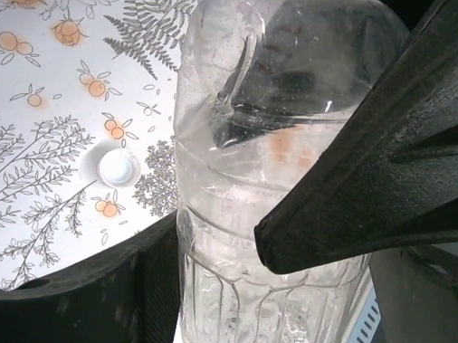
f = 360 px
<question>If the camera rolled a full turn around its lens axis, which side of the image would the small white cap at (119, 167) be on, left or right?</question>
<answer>left</answer>
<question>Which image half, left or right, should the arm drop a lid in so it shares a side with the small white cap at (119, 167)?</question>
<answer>left</answer>
